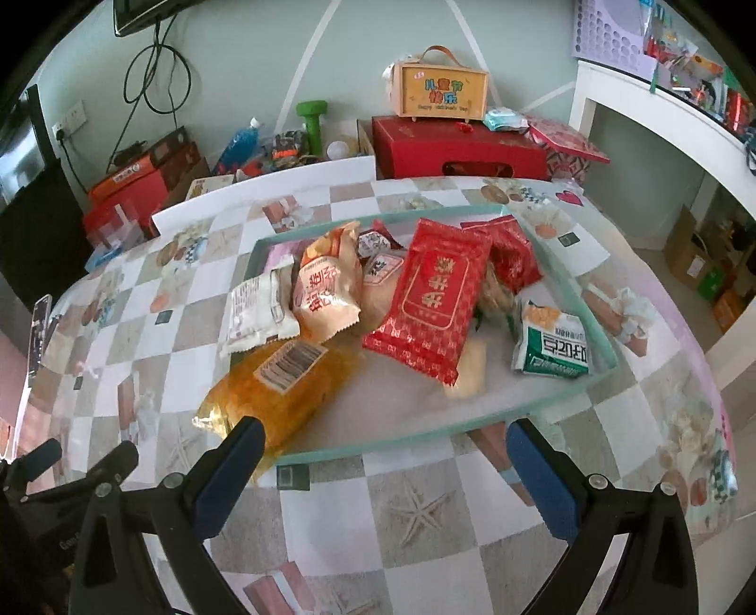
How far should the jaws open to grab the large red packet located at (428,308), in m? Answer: 0.052
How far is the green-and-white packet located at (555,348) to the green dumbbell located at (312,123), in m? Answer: 0.646
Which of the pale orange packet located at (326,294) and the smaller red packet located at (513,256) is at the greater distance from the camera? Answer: smaller red packet
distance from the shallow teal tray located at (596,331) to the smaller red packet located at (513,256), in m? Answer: 0.097
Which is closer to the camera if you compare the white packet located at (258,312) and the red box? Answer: white packet
